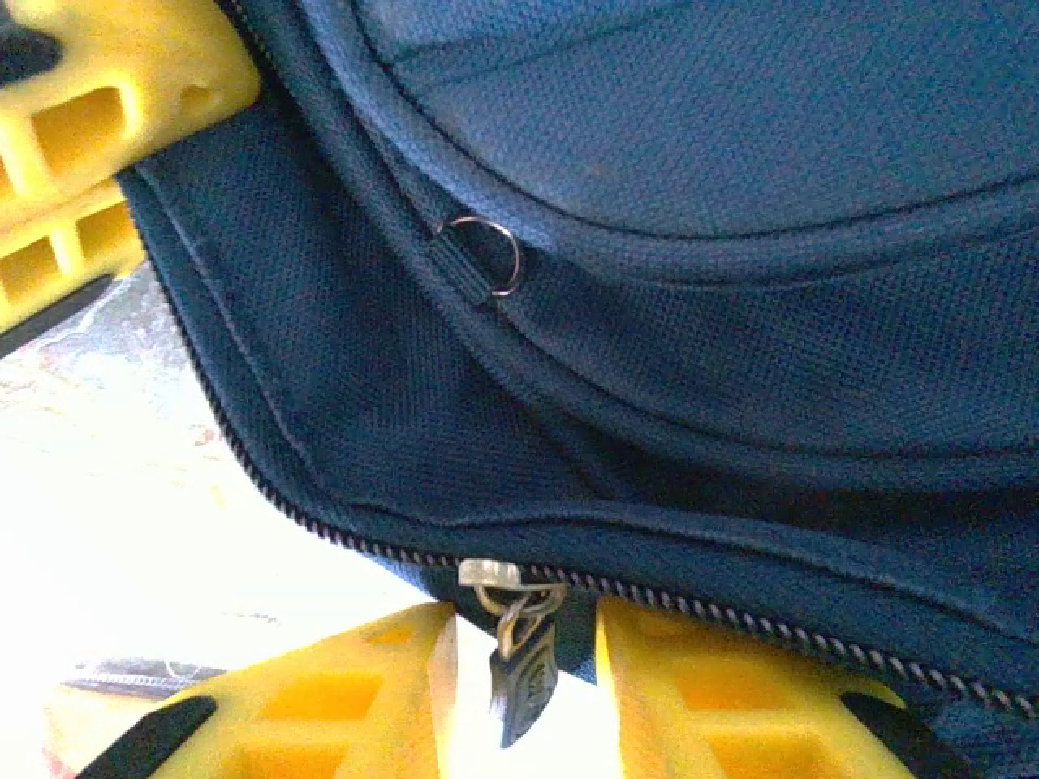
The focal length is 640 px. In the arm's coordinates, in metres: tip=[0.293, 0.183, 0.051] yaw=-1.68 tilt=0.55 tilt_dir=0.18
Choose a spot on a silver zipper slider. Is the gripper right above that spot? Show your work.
Silver zipper slider: at (525, 672)
Spot straight below the gripper: (528, 630)
Gap right in the image ≈ -0.001 m
Gap up in the image ≈ -0.007 m
Image right, in the arm's axes = (cos(yaw), sin(yaw)) = (cos(-1.68), sin(-1.68)) = (-0.109, -0.994)
Image up, in the arm's axes = (-sin(yaw), cos(yaw)) = (0.994, -0.109)
Move = gap right × image right + gap up × image up = -0.001 × (-0.109, -0.994) + (-0.007) × (0.994, -0.109) = (-0.007, 0.002) m
Target = tip + move = (0.293, 0.183) + (-0.007, 0.002) = (0.286, 0.185) m
Length of the move = √((-0.007)² + 0.002²) = 0.007 m
Lined up (within 0.02 m)? 0.007 < 0.02, so yes
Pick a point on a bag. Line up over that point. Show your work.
Bag: at (582, 404)
Spot straight below the gripper: (528, 630)
Gap right in the image ≈ 0.010 m
Gap up in the image ≈ 0.032 m
Image right, in the arm's axes = (cos(yaw), sin(yaw)) = (cos(-1.68), sin(-1.68)) = (-0.109, -0.994)
Image up, in the arm's axes = (-sin(yaw), cos(yaw)) = (0.994, -0.109)
Move = gap right × image right + gap up × image up = 0.010 × (-0.109, -0.994) + 0.032 × (0.994, -0.109) = (0.031, -0.013) m
Target = tip + move = (0.293, 0.183) + (0.031, -0.013) = (0.324, 0.170) m
Length of the move = √(0.031² + (-0.013)²) = 0.034 m
Already lined up (within 0.02 m)? 0.034 ≥ 0.02, so no
